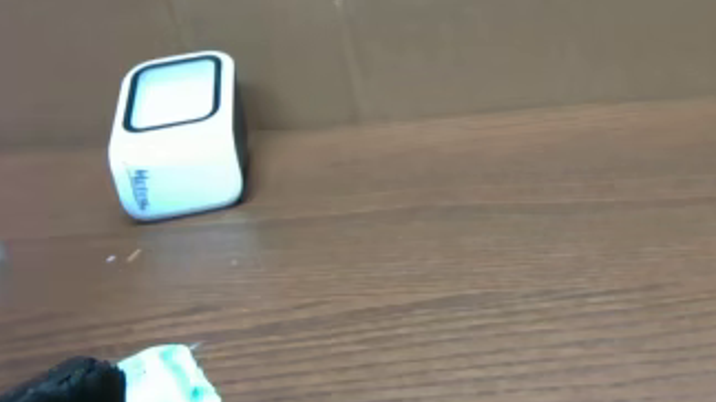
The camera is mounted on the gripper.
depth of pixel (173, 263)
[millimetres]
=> Pixel (173, 263) lies at roughly 507 mm from the camera.
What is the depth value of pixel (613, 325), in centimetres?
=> Pixel (613, 325) has a depth from the camera of 36.2 cm.
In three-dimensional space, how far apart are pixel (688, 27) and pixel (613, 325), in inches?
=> Pixel (688, 27) and pixel (613, 325) are 12.1 in apart.
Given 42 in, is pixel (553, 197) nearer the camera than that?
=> Yes
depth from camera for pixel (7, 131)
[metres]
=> Measured from the camera, pixel (7, 131) is 0.761 m away.
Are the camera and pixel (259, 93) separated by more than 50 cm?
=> Yes
